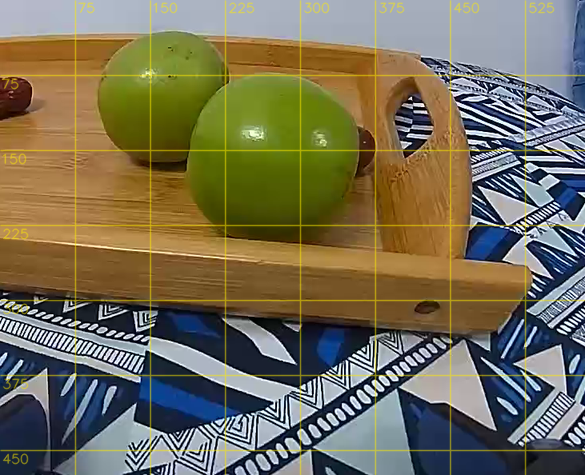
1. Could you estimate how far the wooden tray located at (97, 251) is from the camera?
approximately 17.3 cm
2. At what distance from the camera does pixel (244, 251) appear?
approximately 17.4 cm
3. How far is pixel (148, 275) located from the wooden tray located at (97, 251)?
approximately 1.7 cm
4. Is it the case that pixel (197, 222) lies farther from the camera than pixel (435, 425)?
yes
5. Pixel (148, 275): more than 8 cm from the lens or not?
yes
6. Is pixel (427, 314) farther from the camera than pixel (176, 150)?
no
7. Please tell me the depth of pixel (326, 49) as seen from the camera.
approximately 38.1 cm
